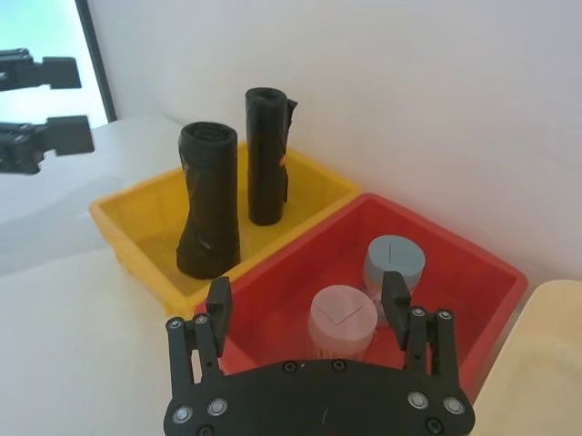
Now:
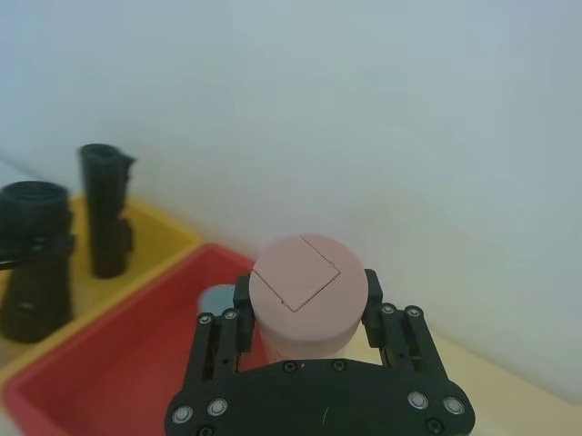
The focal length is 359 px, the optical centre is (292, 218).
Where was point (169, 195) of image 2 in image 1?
[324, 144]
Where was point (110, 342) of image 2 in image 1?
[276, 286]
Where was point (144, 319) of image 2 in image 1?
[306, 267]
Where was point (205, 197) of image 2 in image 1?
[364, 144]
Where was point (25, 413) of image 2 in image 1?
hidden
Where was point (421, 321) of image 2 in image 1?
on the gripper
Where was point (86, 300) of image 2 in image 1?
[248, 245]
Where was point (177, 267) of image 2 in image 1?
[339, 216]
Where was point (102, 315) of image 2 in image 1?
[271, 258]
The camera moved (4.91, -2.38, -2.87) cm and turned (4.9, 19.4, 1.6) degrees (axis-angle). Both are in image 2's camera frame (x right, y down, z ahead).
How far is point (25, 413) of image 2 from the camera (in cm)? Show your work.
Match in image 1: hidden, so can't triangulate
Depth ≈ 24.1 cm
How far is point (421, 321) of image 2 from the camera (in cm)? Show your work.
Match in image 1: it moves with the camera, so can't triangulate
Depth ≈ 14.5 cm
